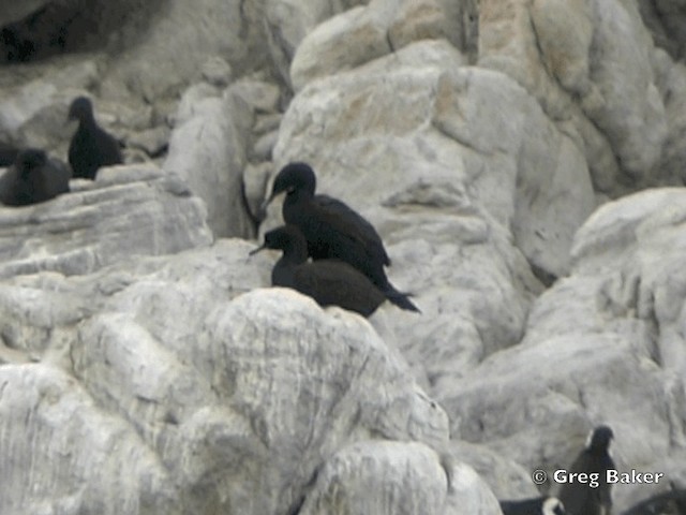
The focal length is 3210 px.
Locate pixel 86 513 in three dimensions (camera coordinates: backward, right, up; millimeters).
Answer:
(-18250, -1461, -1455)

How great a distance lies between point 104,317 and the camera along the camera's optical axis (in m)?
19.3

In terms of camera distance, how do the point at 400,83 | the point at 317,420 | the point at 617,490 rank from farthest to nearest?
1. the point at 400,83
2. the point at 617,490
3. the point at 317,420

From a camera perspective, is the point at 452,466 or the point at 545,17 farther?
the point at 545,17

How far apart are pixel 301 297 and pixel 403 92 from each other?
436 inches

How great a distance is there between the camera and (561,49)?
30.4 m

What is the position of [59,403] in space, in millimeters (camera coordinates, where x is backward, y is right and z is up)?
(-18703, -1654, -853)

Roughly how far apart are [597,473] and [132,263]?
384 centimetres

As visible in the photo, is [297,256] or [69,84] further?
[69,84]

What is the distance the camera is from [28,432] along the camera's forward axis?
18.6m

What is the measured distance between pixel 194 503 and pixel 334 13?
15230 mm

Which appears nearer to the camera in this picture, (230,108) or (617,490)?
(617,490)

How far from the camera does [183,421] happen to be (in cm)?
1845

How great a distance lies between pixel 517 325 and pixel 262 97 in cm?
702

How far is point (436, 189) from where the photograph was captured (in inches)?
1137

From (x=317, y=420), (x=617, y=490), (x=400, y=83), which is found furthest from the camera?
(x=400, y=83)

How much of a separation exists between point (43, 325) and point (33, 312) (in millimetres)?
139

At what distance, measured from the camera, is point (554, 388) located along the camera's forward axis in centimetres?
2355

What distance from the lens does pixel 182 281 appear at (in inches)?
794

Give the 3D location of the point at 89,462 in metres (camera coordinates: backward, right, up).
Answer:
(-18.39, -1.45, -1.18)

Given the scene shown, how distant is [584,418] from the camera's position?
2341 centimetres

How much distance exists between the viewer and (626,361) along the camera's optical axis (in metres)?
23.9

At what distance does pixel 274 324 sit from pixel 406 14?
12.7 metres
